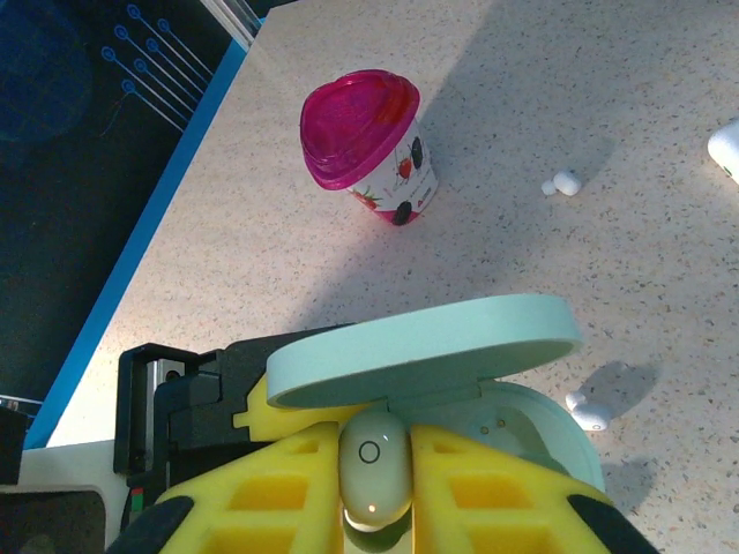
Starting your eye at the white earbud at column 591, row 416 in the image and moving it to the pink-lidded cup, does your gaze move right or left?
Answer:
left
Is the x-value of the pink-lidded cup larger than that of the white earbud at column 591, row 416 in the image?
Answer:
no
Rotate this image 180 degrees: would the white earbud at column 591, row 416 then appear lower than the pink-lidded cup?
Answer:
no
In standard image coordinates, where y grows downward, which of the white earbud at column 591, row 416 or the pink-lidded cup has the smaller y value?
Answer:
the pink-lidded cup
